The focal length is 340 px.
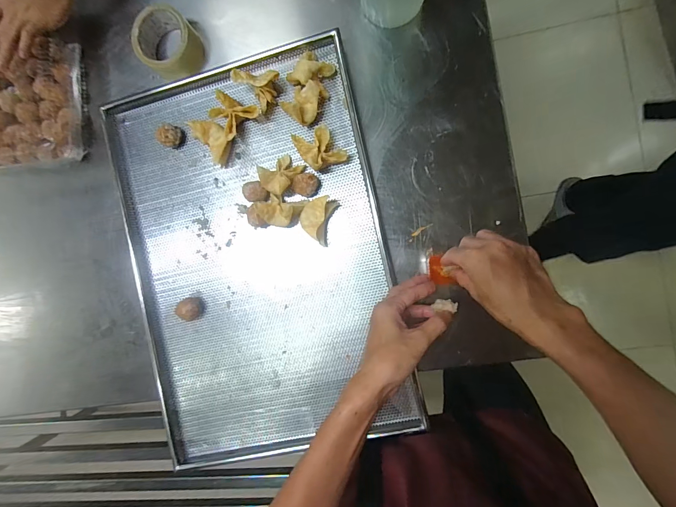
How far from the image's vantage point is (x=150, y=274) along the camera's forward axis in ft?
1.838

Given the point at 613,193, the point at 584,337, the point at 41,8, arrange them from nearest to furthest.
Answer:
the point at 584,337, the point at 41,8, the point at 613,193

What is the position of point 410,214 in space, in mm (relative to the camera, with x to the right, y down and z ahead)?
(110, -61, 533)

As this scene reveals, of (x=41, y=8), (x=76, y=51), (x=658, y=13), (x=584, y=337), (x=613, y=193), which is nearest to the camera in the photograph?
(x=584, y=337)

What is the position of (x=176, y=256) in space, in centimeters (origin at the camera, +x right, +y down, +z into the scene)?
(-27.5, 0.6, 56.7)

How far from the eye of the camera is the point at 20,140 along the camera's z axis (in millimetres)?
567

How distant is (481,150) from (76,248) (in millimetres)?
718

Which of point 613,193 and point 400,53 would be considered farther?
point 613,193

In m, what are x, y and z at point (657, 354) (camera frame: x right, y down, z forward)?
(1.227, 0.390, 1.380)

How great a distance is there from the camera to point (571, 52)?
163.3 cm

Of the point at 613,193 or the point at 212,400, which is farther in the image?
the point at 613,193

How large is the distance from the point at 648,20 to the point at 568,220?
42.09 inches

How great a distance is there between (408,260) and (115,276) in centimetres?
51.2

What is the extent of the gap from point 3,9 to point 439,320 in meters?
0.787

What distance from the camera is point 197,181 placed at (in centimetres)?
56.1

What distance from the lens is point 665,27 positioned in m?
1.464

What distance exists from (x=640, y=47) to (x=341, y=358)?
72.17 inches

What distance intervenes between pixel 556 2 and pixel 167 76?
1.863 metres

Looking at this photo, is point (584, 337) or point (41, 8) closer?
point (584, 337)

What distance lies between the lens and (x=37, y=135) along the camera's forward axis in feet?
1.841

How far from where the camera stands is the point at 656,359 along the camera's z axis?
1384 mm

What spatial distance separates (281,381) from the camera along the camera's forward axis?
55.4 cm

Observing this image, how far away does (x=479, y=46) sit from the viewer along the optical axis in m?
0.524
